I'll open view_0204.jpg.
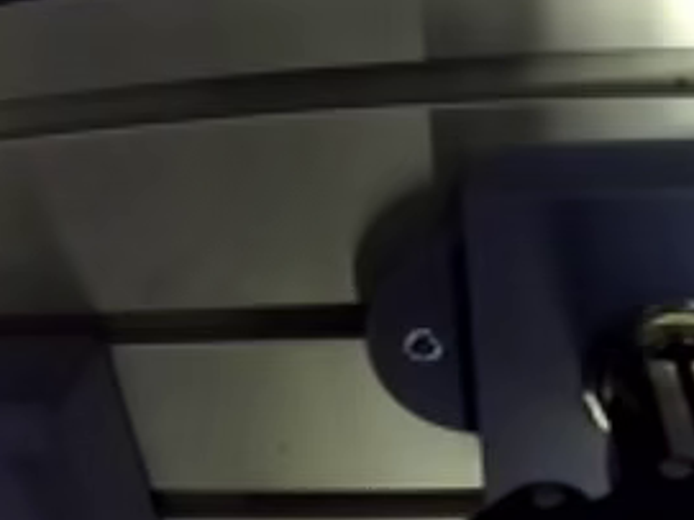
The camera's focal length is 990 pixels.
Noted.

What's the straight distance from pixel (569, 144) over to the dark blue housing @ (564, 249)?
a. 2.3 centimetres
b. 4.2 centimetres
a
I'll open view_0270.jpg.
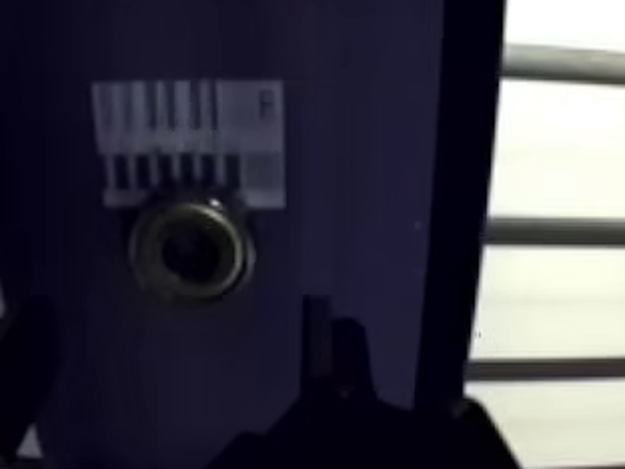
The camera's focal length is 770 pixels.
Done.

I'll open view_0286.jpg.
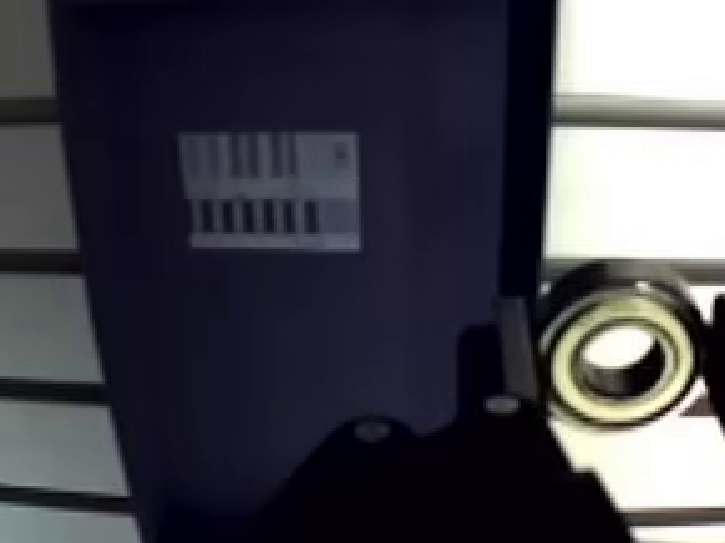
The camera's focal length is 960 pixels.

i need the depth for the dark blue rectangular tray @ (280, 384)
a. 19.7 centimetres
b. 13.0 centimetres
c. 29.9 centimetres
c
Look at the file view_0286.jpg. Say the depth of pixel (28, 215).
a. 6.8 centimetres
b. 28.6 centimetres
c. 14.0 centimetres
b
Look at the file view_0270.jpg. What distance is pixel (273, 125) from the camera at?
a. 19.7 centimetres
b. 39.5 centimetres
a
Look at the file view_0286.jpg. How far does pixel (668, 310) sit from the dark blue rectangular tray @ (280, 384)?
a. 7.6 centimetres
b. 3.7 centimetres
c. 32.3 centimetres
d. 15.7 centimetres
d
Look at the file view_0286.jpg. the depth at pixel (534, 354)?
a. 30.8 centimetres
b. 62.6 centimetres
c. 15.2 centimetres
c
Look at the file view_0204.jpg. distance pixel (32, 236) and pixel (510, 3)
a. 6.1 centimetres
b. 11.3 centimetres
b
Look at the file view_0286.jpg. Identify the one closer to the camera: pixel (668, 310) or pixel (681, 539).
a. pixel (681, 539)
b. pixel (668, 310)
b
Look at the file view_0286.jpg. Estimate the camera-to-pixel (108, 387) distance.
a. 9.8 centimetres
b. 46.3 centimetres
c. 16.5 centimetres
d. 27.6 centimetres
d
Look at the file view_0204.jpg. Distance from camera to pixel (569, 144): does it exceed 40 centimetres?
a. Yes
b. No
b
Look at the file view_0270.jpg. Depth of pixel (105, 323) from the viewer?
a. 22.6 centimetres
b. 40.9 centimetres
a
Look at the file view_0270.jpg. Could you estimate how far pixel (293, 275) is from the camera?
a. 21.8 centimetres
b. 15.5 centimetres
a
